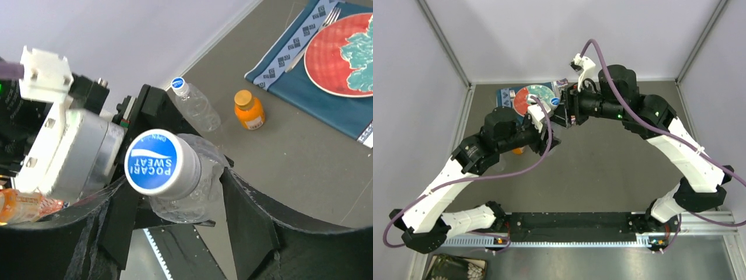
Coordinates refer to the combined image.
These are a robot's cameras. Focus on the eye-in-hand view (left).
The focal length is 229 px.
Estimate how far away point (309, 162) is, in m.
0.510
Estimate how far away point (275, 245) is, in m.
0.063
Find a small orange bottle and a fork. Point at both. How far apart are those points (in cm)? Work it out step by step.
Small orange bottle: at (250, 111), depth ≈ 51.8 cm
Fork: at (330, 20), depth ≈ 58.2 cm
Offset across the image ≈ 33.4 cm
Depth offset = 58.2 − 51.8 = 6.4 cm
Total distance = √(offset across the image² + depth offset²) = √(33.4² + 6.4²) = 34.0 cm
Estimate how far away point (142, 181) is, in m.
0.101
